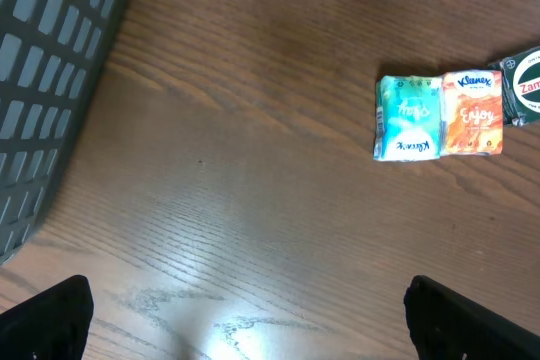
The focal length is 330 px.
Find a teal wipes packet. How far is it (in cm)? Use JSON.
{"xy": [408, 95], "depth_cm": 28.1}
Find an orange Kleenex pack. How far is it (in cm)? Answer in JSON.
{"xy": [473, 88], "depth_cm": 28.0}
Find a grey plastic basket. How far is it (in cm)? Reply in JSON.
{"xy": [15, 53], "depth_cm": 18.4}
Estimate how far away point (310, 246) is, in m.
0.329
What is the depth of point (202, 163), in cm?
32.6
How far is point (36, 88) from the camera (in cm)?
21.7
